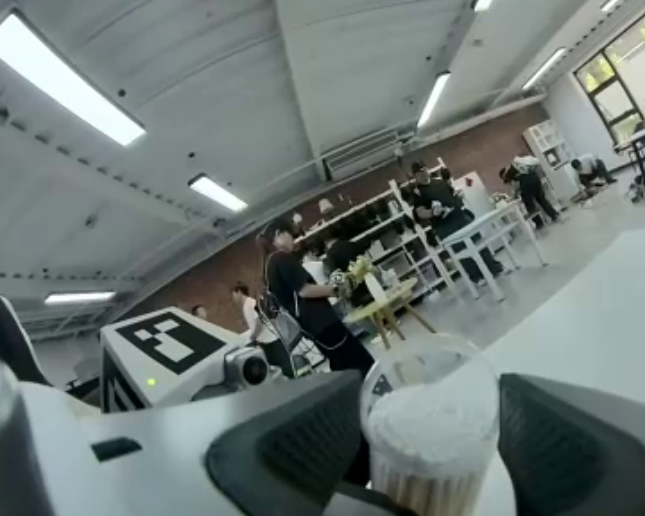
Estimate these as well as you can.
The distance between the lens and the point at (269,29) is 1.847 m.
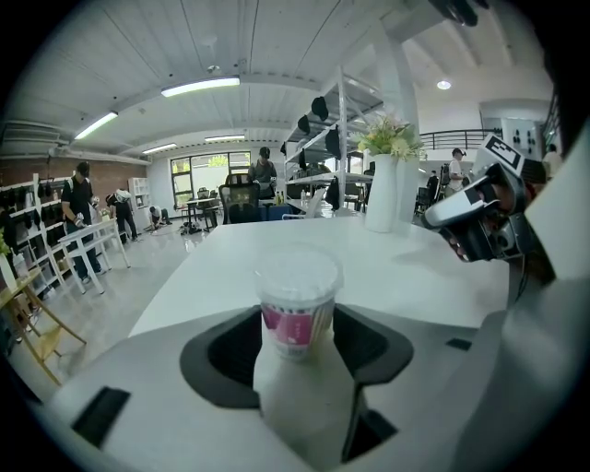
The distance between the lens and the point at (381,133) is 0.302 m.
